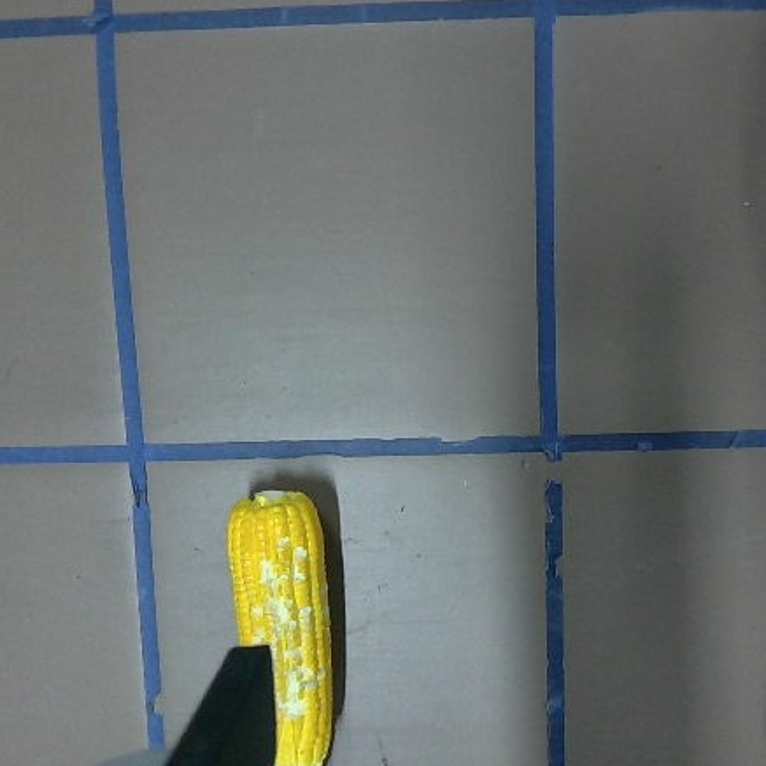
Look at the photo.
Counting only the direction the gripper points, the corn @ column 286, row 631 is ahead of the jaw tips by 25 centimetres.
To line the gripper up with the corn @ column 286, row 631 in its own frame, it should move 10 centimetres to the left and 11 centimetres down.
